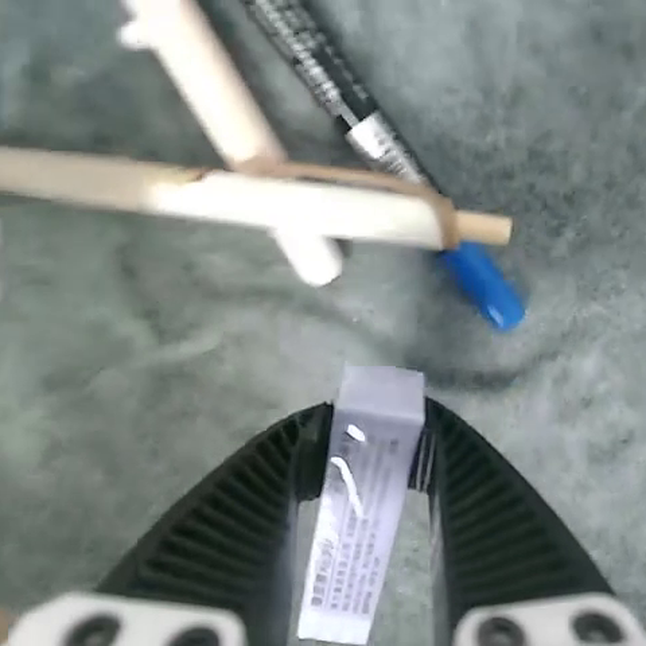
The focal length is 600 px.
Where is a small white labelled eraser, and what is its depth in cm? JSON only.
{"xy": [361, 497], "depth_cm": 12.5}
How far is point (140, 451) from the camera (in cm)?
18.3
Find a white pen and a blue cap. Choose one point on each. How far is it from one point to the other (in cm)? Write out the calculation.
White pen: pixel (222, 80), depth ≈ 13.4 cm
Blue cap: pixel (483, 281), depth ≈ 15.0 cm
Gap across the image ≈ 7.3 cm
Depth gap = 15.0 − 13.4 = 1.6 cm
Straight-line distance = √(gap across the image² + depth gap²) = √(7.3² + 1.6²) = 7.5 cm
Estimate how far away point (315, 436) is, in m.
0.117
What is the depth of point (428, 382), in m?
0.169
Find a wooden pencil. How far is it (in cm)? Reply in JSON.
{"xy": [100, 175], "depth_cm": 14.0}
